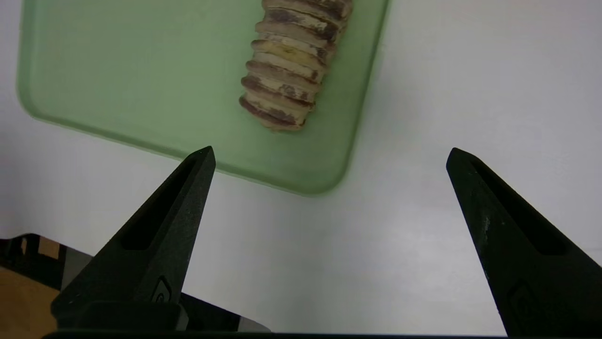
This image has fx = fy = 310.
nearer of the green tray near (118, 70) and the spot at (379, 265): The spot at (379, 265)
